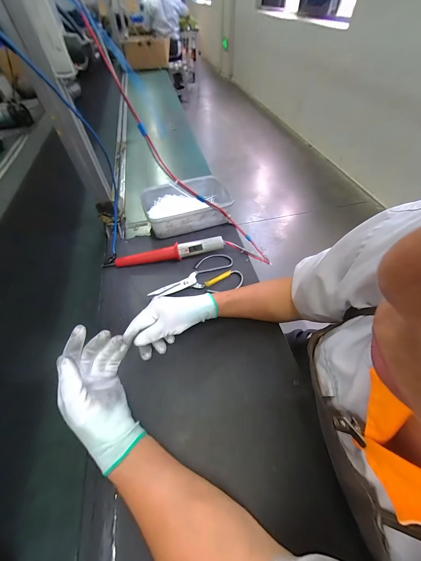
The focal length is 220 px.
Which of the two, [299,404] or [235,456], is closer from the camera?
[235,456]

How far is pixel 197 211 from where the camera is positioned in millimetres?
516

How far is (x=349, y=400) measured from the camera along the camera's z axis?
0.723 feet

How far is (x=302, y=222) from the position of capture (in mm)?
1773

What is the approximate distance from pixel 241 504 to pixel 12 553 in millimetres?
272

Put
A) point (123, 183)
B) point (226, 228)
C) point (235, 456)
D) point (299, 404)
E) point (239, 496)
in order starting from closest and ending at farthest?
point (239, 496), point (235, 456), point (299, 404), point (226, 228), point (123, 183)

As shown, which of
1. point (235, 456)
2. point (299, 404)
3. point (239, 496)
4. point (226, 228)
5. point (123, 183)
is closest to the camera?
point (239, 496)

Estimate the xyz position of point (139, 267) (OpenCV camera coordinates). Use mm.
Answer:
(-165, -31, 498)

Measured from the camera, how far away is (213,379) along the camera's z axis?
36.0 cm

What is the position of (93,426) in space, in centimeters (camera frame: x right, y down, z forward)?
(-14.7, 18.3, 27.0)

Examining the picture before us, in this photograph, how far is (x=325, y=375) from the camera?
24.9 cm

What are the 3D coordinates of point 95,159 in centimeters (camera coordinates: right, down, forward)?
(-25.0, -26.4, 47.0)

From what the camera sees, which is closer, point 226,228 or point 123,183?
point 226,228

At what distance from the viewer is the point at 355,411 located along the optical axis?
0.712 ft

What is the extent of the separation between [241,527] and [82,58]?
67.5 cm

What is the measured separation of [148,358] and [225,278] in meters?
0.23

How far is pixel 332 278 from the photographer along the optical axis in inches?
10.09

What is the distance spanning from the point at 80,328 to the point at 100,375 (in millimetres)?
80

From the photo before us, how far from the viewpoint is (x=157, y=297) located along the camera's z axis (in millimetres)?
368

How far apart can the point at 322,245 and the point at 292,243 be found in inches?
8.89

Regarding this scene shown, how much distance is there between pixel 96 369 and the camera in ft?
1.08

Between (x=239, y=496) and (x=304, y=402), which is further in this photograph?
(x=304, y=402)

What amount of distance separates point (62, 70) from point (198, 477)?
2.044ft
